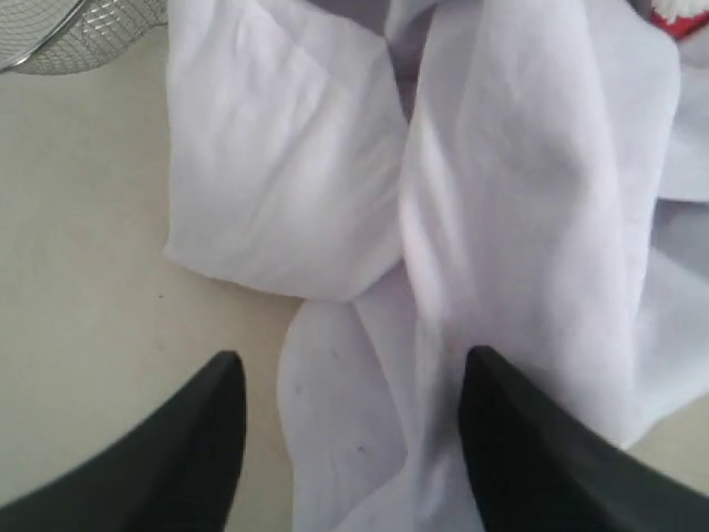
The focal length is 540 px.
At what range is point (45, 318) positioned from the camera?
1.091ft

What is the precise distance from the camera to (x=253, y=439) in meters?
0.11

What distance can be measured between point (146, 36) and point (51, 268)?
168 mm

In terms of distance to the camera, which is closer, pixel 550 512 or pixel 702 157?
pixel 550 512

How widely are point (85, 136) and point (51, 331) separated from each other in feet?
0.44

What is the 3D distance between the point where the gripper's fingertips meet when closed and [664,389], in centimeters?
8.2

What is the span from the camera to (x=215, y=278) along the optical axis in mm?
268

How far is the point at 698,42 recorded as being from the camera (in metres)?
0.17

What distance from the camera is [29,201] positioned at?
1.276 ft

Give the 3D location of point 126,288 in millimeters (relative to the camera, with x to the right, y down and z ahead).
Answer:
(-124, 25, 301)

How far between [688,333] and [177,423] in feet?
0.43

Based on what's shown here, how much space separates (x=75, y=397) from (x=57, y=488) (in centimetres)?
25.6

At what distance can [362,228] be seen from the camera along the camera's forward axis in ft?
0.65

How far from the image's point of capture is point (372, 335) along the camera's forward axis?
191 millimetres

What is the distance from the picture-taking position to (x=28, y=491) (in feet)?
0.96

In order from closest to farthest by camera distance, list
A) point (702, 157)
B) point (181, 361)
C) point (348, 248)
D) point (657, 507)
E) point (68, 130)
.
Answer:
point (657, 507) → point (702, 157) → point (348, 248) → point (181, 361) → point (68, 130)

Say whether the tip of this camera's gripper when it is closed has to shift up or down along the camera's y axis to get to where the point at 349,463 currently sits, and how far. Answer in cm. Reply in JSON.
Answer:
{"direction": "down", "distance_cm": 4.3}

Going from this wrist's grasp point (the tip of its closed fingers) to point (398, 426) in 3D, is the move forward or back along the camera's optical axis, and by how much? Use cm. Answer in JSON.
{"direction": "forward", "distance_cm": 6.3}

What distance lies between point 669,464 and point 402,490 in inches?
3.03

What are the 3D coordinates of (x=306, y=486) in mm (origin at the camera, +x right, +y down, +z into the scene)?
(-17, 91, 205)

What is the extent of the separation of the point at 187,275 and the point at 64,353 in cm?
9.7

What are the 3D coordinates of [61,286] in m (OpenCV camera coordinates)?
(-0.177, 0.026, 0.334)

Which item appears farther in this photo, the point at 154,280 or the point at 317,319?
the point at 154,280

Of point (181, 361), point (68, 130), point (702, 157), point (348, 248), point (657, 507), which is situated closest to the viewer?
point (657, 507)

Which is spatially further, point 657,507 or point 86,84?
point 86,84

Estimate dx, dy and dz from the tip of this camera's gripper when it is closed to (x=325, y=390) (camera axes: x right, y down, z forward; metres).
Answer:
(-0.012, 0.020, 0.078)

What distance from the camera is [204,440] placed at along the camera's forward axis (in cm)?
8.4
